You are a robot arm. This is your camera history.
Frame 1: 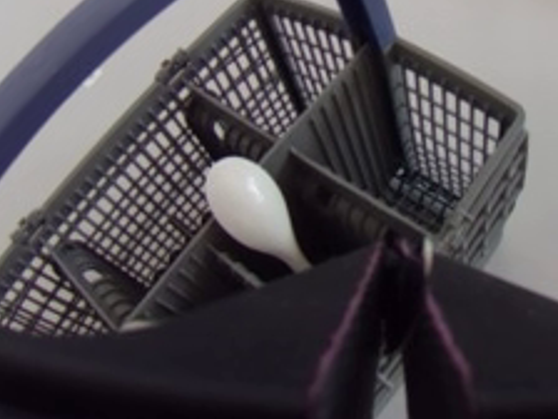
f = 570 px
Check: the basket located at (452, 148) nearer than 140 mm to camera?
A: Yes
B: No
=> B: No
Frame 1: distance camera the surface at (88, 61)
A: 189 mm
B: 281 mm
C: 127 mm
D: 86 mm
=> C: 127 mm
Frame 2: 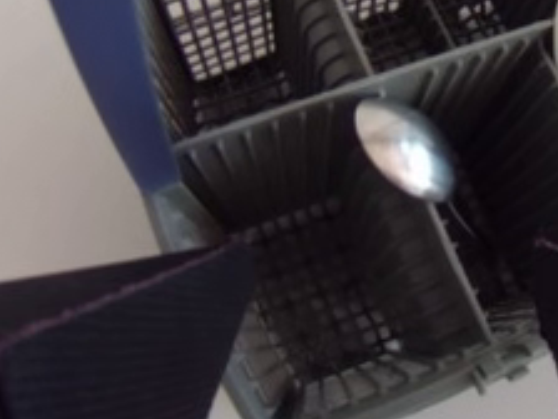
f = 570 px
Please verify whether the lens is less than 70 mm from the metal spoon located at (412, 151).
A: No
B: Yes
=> A: No
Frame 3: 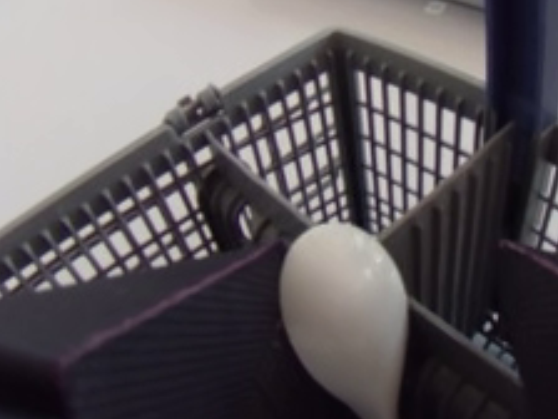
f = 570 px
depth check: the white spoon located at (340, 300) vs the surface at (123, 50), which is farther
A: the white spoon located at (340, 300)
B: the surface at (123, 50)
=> B: the surface at (123, 50)
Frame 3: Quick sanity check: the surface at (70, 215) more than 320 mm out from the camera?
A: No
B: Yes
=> A: No
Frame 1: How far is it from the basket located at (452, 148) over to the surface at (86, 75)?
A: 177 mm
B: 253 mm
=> A: 177 mm
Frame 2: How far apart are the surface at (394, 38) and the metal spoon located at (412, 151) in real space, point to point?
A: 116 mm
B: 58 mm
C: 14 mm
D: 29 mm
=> A: 116 mm
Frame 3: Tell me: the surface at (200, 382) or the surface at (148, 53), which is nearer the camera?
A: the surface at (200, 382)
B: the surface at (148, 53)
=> A: the surface at (200, 382)
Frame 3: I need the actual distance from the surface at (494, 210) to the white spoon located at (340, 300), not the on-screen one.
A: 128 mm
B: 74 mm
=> B: 74 mm
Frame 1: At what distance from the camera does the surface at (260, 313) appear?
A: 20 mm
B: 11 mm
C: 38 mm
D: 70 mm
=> D: 70 mm
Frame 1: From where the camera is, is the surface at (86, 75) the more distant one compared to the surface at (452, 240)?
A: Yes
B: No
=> B: No
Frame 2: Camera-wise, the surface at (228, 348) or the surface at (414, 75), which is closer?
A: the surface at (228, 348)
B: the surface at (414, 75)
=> A: the surface at (228, 348)
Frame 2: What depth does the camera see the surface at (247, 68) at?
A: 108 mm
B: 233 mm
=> B: 233 mm
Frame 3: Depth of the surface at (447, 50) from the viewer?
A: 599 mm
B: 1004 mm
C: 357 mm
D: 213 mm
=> C: 357 mm
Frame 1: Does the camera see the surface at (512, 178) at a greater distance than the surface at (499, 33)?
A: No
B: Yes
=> A: No
